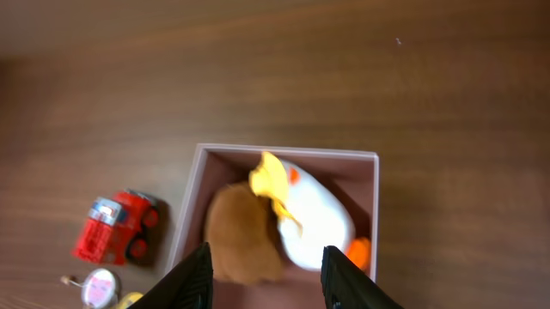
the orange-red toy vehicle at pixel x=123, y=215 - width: 3.1 in
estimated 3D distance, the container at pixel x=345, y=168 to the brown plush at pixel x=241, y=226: 4.9 in
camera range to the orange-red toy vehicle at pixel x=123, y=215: 13.9 in
